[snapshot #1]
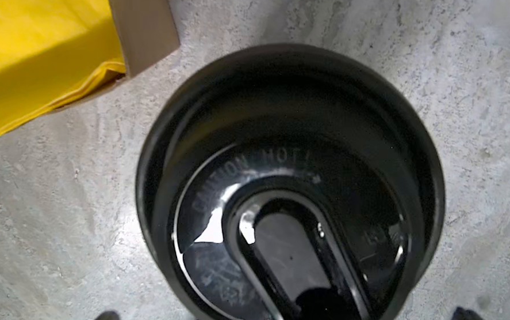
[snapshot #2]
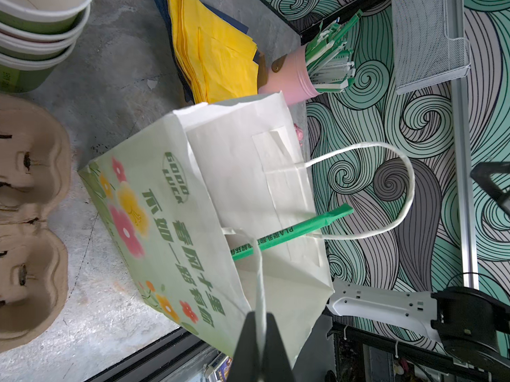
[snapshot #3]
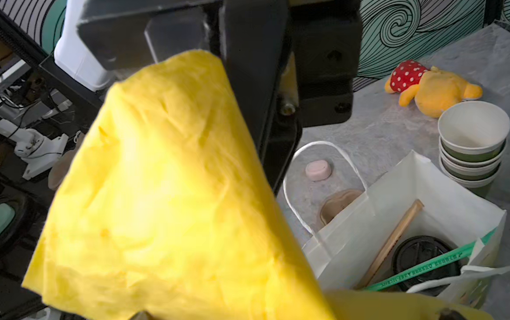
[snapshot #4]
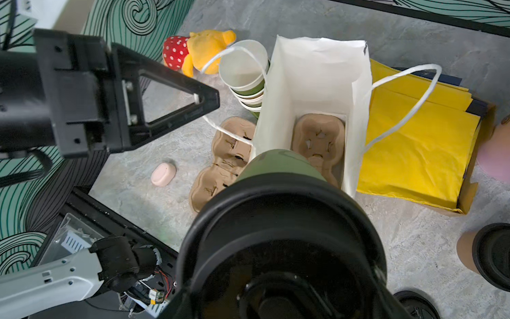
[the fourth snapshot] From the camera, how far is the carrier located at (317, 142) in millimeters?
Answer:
It's about 448 mm away.
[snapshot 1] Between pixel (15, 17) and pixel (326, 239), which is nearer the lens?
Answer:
Pixel (326, 239) is closer.
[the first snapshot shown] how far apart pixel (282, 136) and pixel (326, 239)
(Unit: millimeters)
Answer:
Roughly 28 mm.
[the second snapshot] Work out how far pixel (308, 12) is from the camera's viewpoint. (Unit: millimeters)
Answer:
766 mm.
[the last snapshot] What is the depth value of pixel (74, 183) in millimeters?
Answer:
Pixel (74, 183) sits about 694 mm away.
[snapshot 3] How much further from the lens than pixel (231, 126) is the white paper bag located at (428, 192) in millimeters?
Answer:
Close to 271 mm.
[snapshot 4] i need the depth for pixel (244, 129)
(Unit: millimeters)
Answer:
Maybe 511 mm.
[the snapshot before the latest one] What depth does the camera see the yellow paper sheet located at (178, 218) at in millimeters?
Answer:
I'd say 73 mm.
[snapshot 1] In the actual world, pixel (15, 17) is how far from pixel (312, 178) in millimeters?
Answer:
~139 mm
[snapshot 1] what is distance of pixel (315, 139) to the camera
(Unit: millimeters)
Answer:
Around 89 mm.
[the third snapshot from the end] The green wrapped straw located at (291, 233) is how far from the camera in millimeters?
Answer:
Estimated at 234 mm.
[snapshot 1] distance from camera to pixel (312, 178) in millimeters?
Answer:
95 mm or so.
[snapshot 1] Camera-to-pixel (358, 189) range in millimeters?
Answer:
Close to 94 mm.
